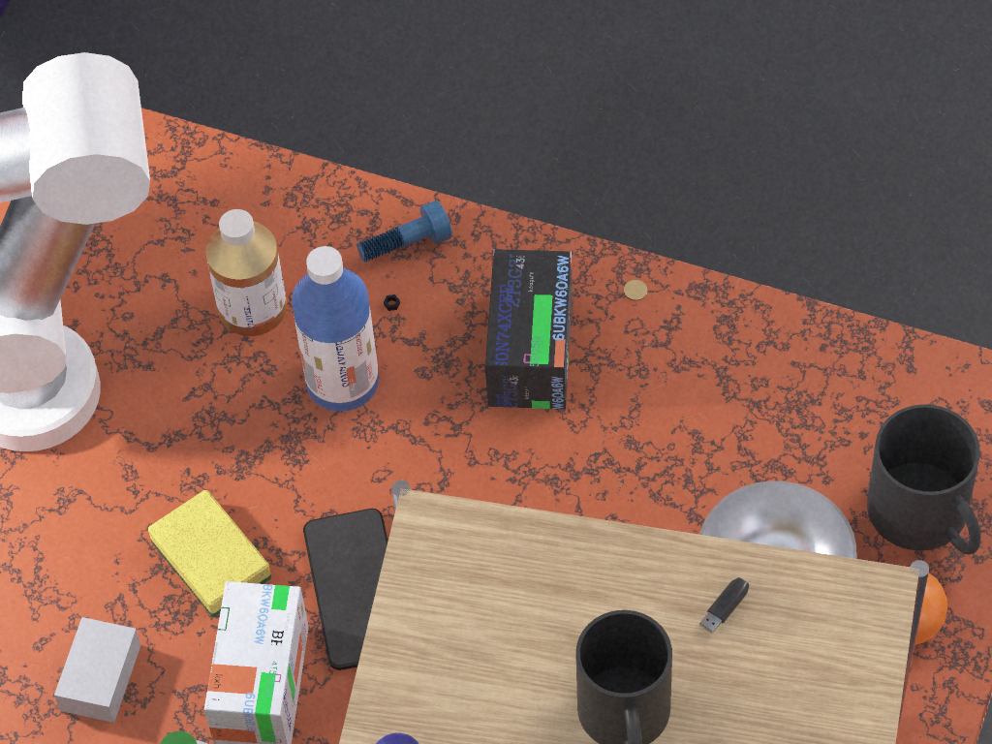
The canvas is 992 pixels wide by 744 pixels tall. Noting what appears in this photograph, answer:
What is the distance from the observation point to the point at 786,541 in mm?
2551

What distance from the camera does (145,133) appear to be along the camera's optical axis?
2809 millimetres

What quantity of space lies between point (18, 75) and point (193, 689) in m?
1.351

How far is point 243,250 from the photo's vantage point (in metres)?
2.595

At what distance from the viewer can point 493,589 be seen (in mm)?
2238

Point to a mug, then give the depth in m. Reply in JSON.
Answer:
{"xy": [924, 480], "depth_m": 2.579}

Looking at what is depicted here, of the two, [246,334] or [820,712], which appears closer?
[820,712]

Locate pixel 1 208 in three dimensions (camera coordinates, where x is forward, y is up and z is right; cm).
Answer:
(276.9, 15.3, -46.3)

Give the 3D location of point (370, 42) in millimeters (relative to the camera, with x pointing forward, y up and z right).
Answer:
(3656, 407, -155)

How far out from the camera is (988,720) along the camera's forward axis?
3153 mm

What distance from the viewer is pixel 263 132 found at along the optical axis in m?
3.591

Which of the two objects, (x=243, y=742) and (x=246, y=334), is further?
(x=246, y=334)

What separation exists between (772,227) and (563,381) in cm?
95.6

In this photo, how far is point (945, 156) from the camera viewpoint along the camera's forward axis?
3.536 metres

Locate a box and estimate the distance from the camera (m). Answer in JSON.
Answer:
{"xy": [257, 665], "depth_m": 2.428}

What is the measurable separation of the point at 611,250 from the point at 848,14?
3.418 feet

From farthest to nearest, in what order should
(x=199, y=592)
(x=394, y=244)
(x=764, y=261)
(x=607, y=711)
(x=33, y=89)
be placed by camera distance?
1. (x=764, y=261)
2. (x=394, y=244)
3. (x=199, y=592)
4. (x=33, y=89)
5. (x=607, y=711)

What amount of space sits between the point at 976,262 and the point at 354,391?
1094 millimetres

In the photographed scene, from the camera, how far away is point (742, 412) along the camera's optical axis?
103.37 inches
